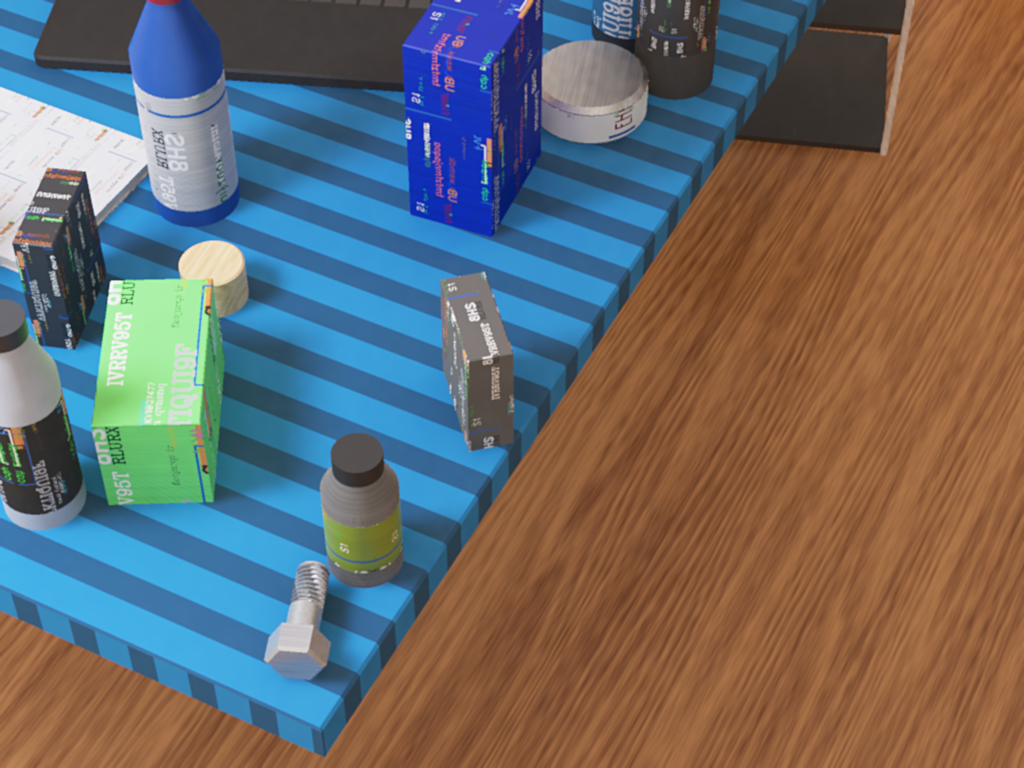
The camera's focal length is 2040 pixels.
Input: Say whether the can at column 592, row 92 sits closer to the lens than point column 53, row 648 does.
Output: yes
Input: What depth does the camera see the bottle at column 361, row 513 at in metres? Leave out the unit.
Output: 1.17
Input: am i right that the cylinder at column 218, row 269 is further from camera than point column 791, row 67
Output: no
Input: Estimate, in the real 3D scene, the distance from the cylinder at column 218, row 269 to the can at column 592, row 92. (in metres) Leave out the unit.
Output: 0.31
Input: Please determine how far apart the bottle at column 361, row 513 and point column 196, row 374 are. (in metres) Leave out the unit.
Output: 0.15
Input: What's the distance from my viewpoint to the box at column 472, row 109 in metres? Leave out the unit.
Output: 1.34
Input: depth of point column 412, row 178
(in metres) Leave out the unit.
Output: 1.41
